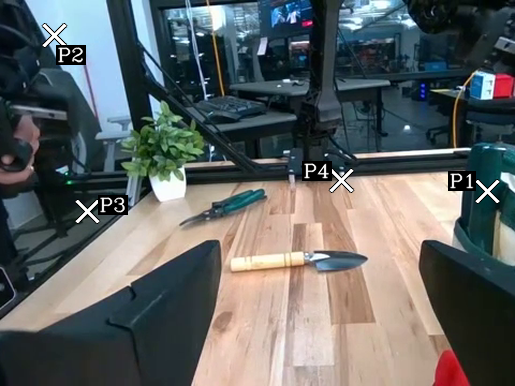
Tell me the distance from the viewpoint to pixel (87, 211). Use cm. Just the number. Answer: 70
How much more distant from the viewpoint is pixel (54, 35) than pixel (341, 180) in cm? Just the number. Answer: 243
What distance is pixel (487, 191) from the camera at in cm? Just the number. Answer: 23
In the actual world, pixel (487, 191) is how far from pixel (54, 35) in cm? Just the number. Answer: 372
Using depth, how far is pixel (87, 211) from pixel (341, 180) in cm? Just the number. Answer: 50
